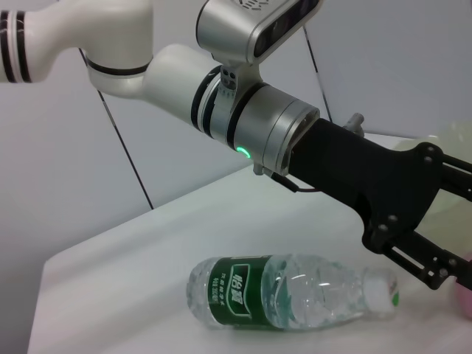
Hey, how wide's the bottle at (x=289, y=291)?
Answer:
58 mm
